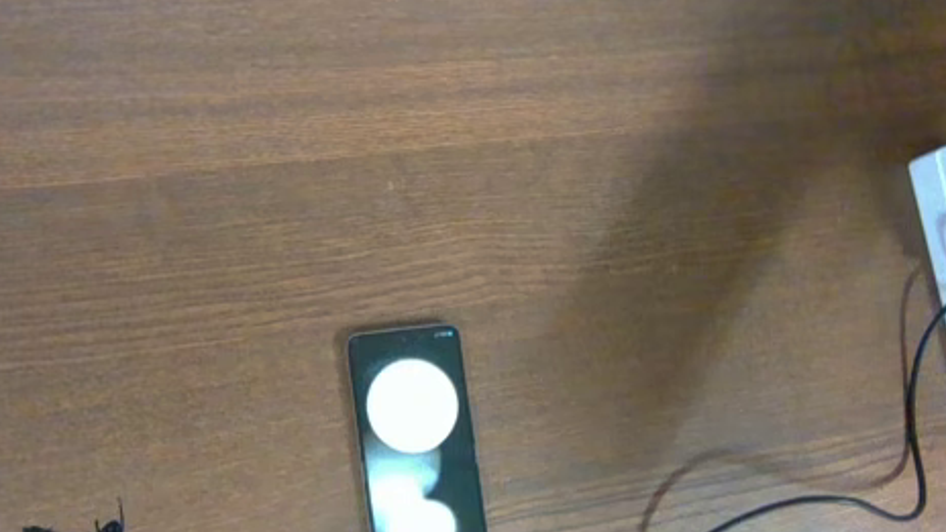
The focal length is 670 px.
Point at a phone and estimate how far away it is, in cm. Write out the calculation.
Location: (408, 359)
Opposite edges: (363, 472), (476, 457)
Size in pixels = sqrt((476 - 363)^2 + (472 - 457)^2) = 114 px
Actual size ≈ 7.0 cm
Distance from the camera = focal length * actual size / size in pixels = 670 * 7.0 / 114 = 41.1 cm
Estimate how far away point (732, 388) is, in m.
0.470
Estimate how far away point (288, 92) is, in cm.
41.8
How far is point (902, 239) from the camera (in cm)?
52.7
